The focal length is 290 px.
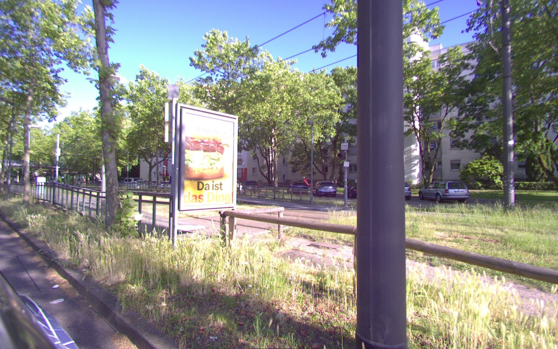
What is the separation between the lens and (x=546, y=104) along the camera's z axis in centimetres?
1892

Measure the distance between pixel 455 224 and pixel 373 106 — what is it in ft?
28.0

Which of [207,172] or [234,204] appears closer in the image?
[207,172]

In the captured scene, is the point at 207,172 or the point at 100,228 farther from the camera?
the point at 100,228

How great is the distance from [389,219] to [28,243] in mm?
10270

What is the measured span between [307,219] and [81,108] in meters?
51.8

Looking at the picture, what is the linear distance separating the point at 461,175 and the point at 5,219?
3925 centimetres

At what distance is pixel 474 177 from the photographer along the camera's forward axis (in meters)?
33.1

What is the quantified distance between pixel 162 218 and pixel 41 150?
59.4 meters

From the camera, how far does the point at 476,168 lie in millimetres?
32418

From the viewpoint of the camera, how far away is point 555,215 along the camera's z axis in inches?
398

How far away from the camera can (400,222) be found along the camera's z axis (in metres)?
9.41

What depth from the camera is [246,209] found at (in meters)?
5.22

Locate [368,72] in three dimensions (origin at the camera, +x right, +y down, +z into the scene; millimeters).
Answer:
(661, -691, 2048)

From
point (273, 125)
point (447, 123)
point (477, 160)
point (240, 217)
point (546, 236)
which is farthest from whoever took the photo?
point (447, 123)

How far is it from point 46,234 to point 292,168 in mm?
42643

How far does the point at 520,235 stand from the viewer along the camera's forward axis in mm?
6340

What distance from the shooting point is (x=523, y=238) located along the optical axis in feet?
20.4

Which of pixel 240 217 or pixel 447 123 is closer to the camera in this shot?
pixel 240 217

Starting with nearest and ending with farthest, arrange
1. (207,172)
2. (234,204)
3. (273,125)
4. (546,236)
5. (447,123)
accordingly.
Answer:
(207,172) < (234,204) < (546,236) < (273,125) < (447,123)

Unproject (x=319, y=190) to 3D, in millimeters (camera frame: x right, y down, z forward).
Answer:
(3975, 1506, 25900)

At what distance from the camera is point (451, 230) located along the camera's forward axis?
774cm

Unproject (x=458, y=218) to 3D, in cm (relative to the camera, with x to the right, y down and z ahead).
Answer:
(615, 146, 973)
